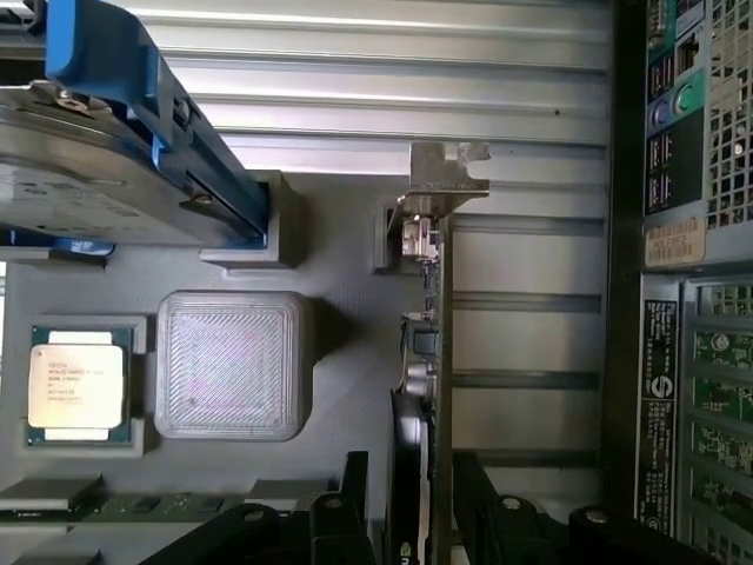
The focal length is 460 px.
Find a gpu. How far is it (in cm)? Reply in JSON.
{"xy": [431, 340], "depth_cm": 15.3}
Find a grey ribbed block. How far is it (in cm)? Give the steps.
Pixel: (233, 365)
Opposite edges: (232, 439), (236, 292)
Apparent size = √((236 − 232)² + (439 − 292)²) = 147 px
Physical size ≈ 2.7 cm
Distance from the camera = focal length × physical size / apparent size = 460 × 2.7 / 147 = 8.4 cm
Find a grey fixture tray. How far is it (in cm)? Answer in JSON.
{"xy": [342, 353], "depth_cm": 22.4}
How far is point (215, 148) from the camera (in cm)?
12.4
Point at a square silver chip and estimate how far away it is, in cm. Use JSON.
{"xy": [77, 383], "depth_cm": 20.4}
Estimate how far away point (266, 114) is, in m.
0.237
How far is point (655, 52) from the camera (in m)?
0.212
